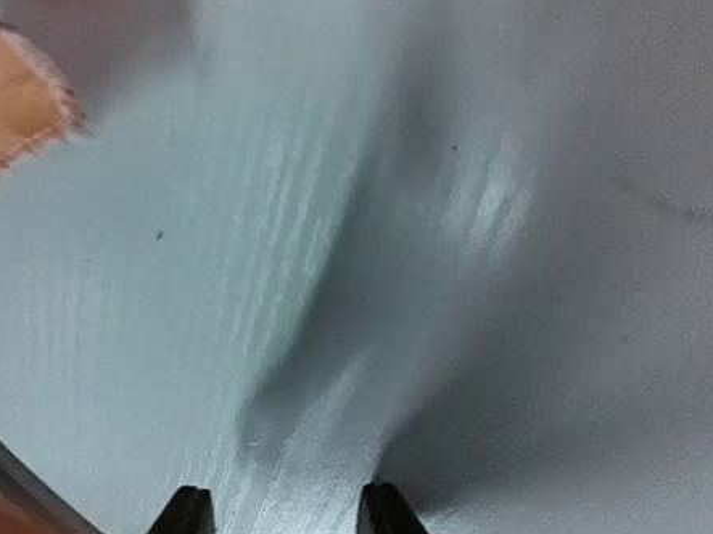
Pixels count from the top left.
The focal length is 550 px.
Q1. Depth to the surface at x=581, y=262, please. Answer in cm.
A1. 7.3 centimeters

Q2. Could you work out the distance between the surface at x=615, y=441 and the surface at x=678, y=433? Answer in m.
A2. 0.010 meters

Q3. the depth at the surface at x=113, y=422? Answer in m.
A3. 0.126 meters

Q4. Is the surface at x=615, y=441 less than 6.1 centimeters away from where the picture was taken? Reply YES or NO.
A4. NO

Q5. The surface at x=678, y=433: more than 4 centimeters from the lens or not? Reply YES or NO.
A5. YES

